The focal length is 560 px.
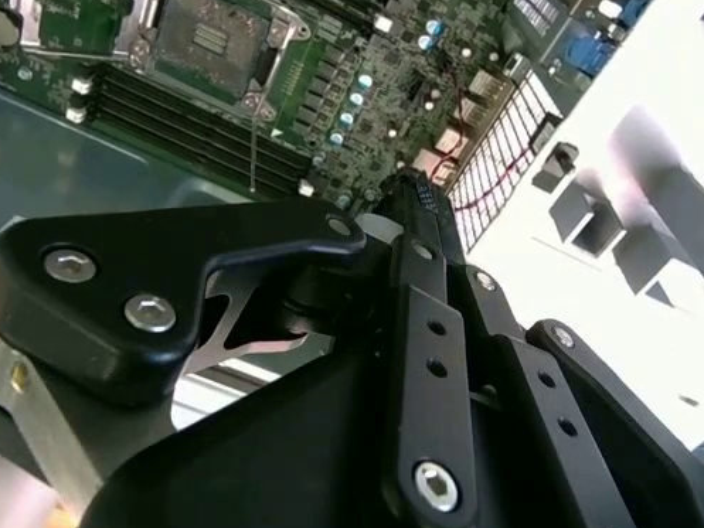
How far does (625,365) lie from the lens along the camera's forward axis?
1.561ft

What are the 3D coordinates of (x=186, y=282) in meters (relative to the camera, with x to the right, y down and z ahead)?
(-0.025, 0.003, 0.085)

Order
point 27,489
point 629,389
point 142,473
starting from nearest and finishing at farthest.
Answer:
point 142,473 < point 629,389 < point 27,489

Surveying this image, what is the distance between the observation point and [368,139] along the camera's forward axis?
35.5cm

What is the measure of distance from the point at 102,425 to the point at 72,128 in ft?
1.125

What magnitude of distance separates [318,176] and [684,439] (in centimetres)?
43.8

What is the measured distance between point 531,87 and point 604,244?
5.45 inches

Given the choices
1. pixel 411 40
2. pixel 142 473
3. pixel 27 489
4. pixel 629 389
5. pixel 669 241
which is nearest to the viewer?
pixel 142 473

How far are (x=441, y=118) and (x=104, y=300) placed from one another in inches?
11.39

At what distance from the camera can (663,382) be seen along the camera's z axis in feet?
1.592

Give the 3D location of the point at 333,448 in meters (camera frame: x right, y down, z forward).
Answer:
(-0.002, 0.024, 0.073)

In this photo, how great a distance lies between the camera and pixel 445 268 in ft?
0.407

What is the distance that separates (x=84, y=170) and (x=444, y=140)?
0.699 feet

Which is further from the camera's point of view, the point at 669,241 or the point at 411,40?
the point at 669,241

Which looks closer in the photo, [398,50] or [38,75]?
[398,50]

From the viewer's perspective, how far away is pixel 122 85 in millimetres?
347

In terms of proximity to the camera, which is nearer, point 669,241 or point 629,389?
point 629,389

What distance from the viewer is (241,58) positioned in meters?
0.331

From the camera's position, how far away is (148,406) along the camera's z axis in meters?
0.076

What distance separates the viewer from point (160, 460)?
0.206 ft

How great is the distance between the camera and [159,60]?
13.21 inches

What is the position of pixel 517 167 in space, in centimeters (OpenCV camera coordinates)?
(6.6, -3.8, 22.1)

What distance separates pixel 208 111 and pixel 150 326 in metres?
0.303
